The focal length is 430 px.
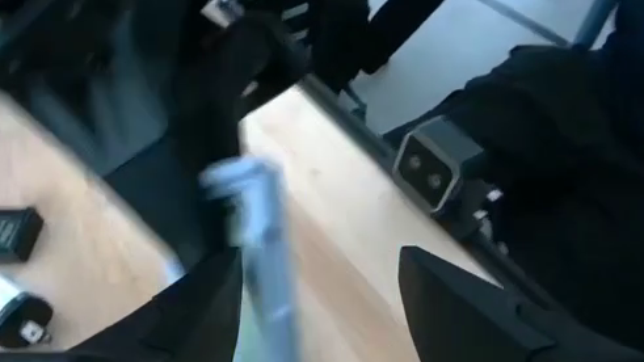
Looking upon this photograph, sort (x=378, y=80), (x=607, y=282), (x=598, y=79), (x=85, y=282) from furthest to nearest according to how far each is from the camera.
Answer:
(x=378, y=80) > (x=598, y=79) > (x=607, y=282) > (x=85, y=282)

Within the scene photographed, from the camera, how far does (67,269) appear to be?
0.819 feet

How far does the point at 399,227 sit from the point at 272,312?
19.2cm

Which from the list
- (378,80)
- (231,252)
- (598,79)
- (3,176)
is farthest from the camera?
(378,80)

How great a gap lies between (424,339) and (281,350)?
0.034m

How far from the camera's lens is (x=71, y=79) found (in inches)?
4.41

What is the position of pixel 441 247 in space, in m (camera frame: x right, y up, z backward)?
(0.075, -0.042, -0.277)

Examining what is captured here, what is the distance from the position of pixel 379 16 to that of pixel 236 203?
1337 mm

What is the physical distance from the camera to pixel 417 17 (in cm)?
132.3

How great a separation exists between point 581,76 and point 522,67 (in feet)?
0.268

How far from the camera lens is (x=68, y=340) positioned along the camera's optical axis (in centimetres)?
22.3

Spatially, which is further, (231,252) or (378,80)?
(378,80)

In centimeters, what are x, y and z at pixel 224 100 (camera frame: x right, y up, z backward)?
(-3.2, 2.7, -13.9)

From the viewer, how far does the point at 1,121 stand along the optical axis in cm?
32.6

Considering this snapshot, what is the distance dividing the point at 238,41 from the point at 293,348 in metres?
0.103

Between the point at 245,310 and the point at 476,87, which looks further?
the point at 476,87

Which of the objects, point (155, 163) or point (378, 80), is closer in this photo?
point (155, 163)

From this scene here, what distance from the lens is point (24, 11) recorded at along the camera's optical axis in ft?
0.325

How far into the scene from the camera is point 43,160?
0.302 metres

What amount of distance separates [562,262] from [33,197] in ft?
1.878

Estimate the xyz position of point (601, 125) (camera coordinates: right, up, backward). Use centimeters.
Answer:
(38.1, 7.6, -61.2)

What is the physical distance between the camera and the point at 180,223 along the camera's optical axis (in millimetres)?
109

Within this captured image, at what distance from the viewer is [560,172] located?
0.618 metres
